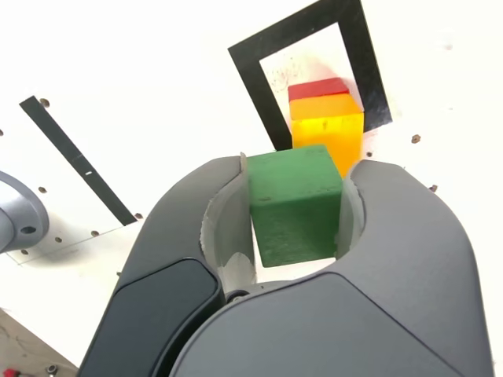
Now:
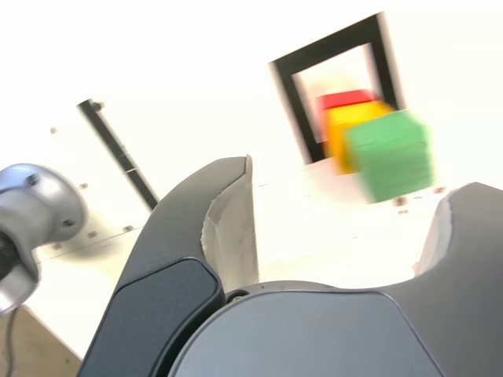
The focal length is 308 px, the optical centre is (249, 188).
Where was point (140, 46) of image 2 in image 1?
[80, 32]
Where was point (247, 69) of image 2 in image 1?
[205, 56]
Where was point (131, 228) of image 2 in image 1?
[98, 232]
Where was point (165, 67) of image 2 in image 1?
[112, 56]
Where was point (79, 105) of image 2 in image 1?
[23, 103]
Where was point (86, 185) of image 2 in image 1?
[44, 190]
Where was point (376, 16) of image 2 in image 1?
out of view
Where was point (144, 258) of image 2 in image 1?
on the gripper
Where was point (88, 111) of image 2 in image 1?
[34, 110]
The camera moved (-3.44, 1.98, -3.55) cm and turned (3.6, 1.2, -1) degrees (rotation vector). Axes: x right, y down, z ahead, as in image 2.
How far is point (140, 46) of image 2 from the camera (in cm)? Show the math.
Same point in image 1: (80, 32)
Lens distortion: small
With the camera's turn undone = (80, 32) rotated by (-3.6, -1.2, 1) degrees = (79, 51)
Shift in x = 79 - 140 = -61 px
Pixels from centre = 79 - 249 = -170 px
Depth = (focal length · move right - pixels from centre · move ahead) / shift = (308 · (-3.44) - (-170) · (-3.55)) / (-61) = (-1059.52 - 603.5) / (-61) = -1663.02 / (-61) = 27.3 cm
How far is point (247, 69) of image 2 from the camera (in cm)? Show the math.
Same point in image 1: (205, 56)
Lens distortion: small
With the camera's turn undone = (205, 56) rotated by (-3.6, -1.2, 1) degrees = (202, 77)
Shift in x = 202 - 247 = -45 px
Pixels from centre = 202 - 249 = -47 px
Depth = (focal length · move right - pixels from centre · move ahead) / shift = (308 · (-3.44) - (-47) · (-3.55)) / (-45) = (-1059.52 - 166.85) / (-45) = -1226.37 / (-45) = 27.3 cm
